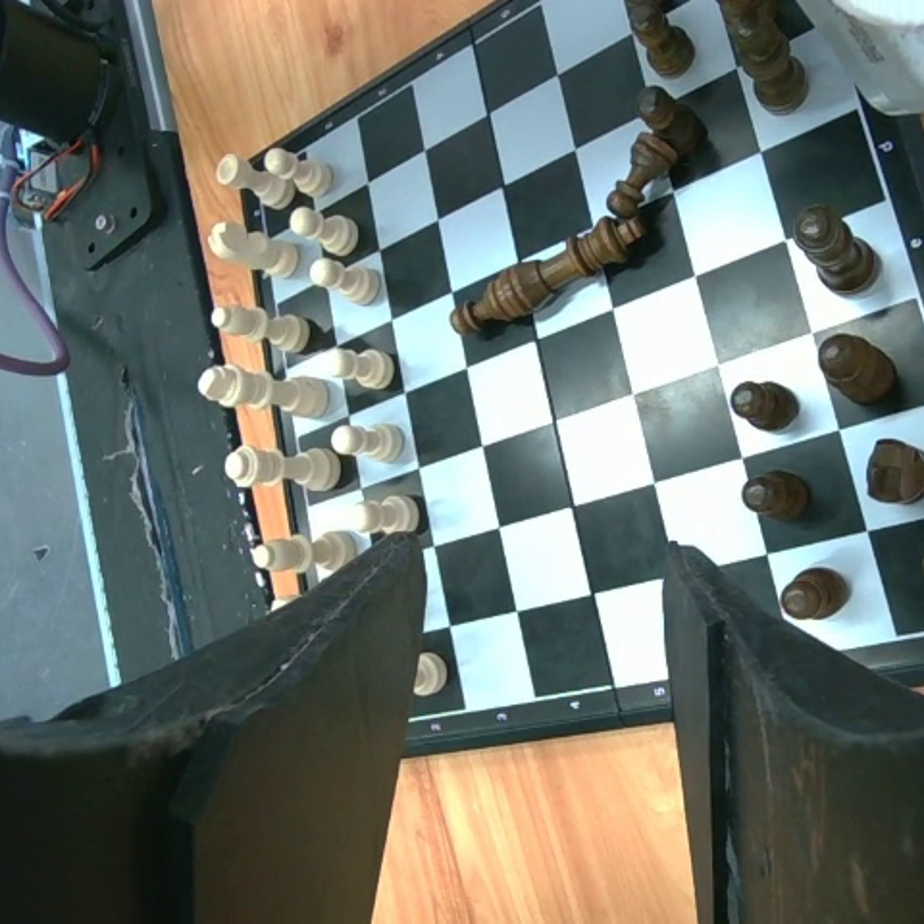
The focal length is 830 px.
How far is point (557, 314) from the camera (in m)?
0.303
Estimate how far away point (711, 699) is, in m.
0.092
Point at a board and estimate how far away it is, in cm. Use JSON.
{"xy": [578, 461], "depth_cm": 29.5}
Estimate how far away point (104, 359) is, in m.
0.461
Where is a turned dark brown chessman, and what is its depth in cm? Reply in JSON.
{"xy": [528, 283], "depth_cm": 29.2}
